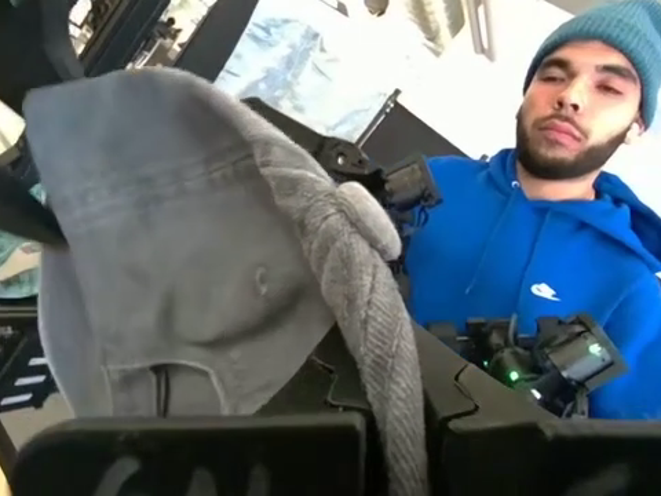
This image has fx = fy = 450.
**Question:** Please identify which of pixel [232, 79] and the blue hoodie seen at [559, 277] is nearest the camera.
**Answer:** blue hoodie seen at [559, 277]

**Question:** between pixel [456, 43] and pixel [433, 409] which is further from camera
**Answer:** pixel [456, 43]

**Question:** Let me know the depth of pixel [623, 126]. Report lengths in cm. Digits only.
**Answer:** 62

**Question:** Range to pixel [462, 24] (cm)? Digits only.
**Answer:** 335

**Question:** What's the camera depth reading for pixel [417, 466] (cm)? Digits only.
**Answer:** 6

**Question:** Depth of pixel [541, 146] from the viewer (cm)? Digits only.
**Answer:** 66

